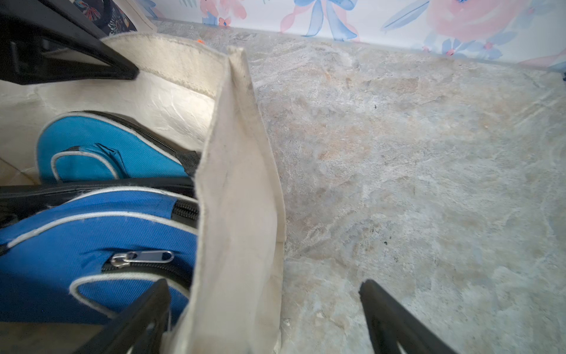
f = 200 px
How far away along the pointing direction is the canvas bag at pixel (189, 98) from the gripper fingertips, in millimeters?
103
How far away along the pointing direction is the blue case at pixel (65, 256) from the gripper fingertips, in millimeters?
40
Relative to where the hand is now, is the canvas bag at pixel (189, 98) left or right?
left
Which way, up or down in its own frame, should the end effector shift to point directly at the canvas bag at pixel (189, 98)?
up
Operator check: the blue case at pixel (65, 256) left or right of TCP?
left
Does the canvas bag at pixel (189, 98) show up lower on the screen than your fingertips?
no
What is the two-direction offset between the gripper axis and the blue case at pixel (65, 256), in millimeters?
148 to the left, 24 down
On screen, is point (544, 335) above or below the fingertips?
below
